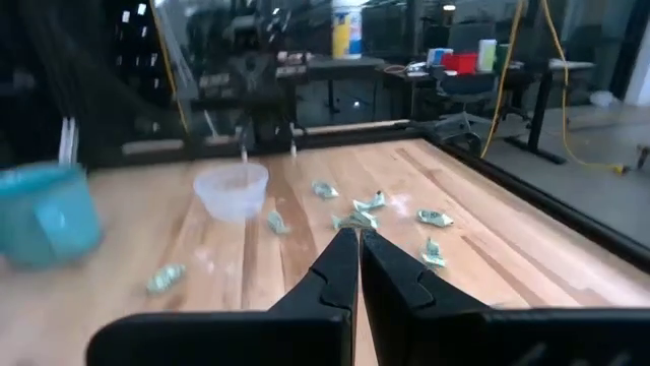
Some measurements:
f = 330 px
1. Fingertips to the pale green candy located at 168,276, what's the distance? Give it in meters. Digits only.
0.324
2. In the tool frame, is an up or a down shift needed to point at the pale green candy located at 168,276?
down
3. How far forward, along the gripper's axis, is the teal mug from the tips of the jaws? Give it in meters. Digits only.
0.228
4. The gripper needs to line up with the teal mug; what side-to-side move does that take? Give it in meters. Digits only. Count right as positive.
-0.323
